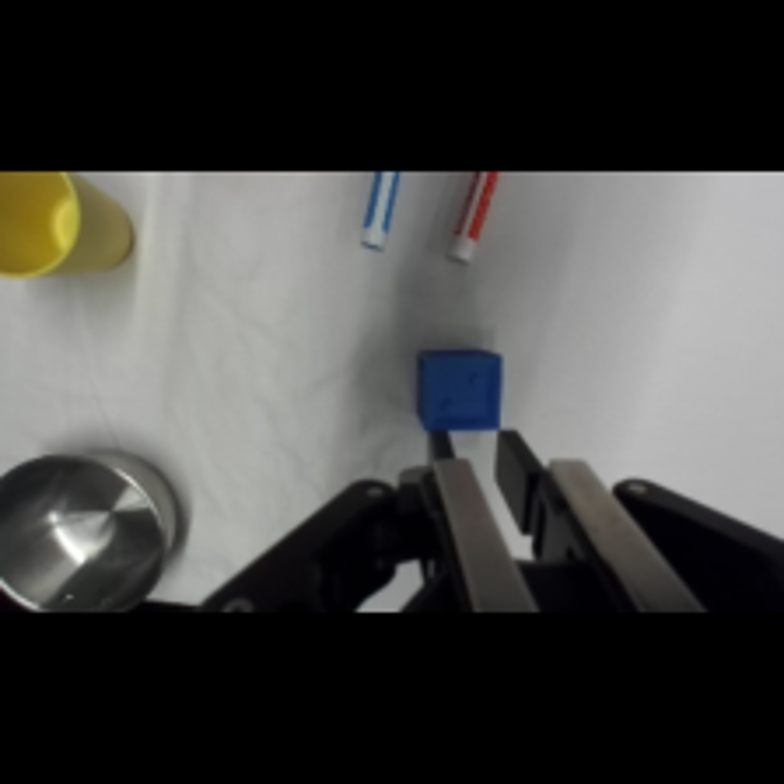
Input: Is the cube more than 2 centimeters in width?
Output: yes
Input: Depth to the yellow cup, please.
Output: 30.9 centimeters
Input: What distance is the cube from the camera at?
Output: 30.3 centimeters
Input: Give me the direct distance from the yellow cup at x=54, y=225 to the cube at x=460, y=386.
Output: 31.8 centimeters
